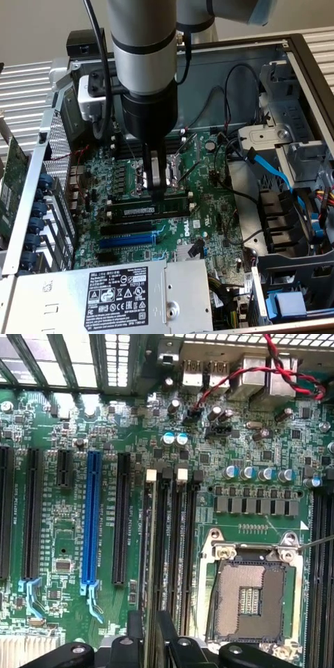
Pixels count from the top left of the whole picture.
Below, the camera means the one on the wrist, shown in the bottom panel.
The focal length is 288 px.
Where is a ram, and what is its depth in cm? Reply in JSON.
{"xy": [150, 553], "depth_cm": 20.3}
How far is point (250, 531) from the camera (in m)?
0.207
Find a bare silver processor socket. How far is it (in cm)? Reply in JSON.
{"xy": [253, 597], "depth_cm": 20.7}
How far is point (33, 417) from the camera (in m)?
0.203
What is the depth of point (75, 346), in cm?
14.9
